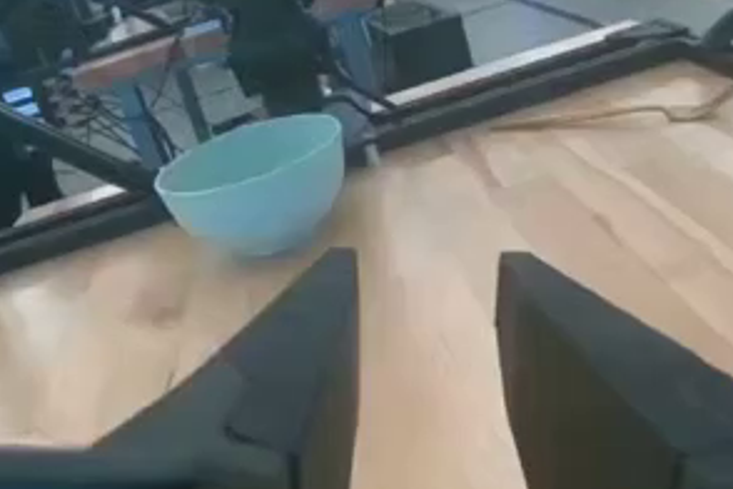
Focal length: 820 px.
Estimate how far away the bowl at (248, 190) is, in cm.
60.8
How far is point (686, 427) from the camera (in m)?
0.064
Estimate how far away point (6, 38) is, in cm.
225.2
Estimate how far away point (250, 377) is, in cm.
7.2
